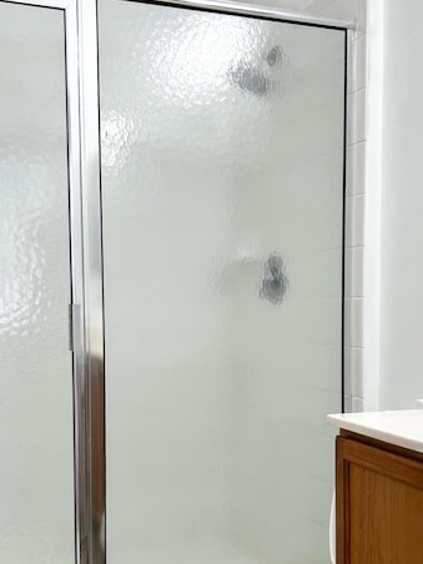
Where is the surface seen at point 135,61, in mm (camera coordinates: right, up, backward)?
(-200, 581, -2210)

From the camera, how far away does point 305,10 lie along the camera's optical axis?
262cm

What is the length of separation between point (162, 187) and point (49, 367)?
0.57 metres

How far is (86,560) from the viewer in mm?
2135

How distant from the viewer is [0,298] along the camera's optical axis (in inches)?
82.6

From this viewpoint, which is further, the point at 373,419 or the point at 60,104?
the point at 60,104

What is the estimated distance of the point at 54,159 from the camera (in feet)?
7.04

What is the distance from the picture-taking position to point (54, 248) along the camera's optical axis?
84.4 inches

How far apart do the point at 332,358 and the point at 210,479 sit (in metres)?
0.51

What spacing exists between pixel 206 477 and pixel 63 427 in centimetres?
43

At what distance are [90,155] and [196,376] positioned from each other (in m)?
0.66

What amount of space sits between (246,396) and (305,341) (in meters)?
0.24

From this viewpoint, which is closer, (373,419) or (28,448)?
(373,419)

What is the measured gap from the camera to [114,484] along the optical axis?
2.16 metres

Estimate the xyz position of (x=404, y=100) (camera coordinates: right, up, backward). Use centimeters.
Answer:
(52, 48, -218)

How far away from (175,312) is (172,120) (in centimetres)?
52

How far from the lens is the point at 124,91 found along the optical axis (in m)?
2.19

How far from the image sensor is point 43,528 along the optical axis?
2.14 metres

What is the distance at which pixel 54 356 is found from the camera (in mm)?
2133

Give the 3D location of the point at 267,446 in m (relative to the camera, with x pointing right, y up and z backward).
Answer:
(0.16, -0.48, -2.32)

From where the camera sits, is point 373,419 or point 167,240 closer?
point 373,419
